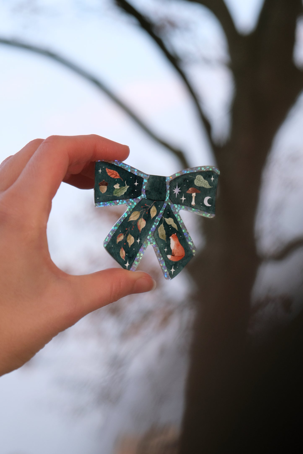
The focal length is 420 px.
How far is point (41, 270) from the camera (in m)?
0.22
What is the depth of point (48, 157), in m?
0.23
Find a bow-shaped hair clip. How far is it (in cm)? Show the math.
Location: (153, 211)
Endpoints: (95, 205), (214, 212)
Size in pixels = √((214 − 95)² + (212 − 205)²) = 119 px
True size ≈ 7.5 cm
Distance from the camera = focal length × true size / size in pixels = 420 × 7.5 / 119 = 26.5 cm
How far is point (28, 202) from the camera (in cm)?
22.2
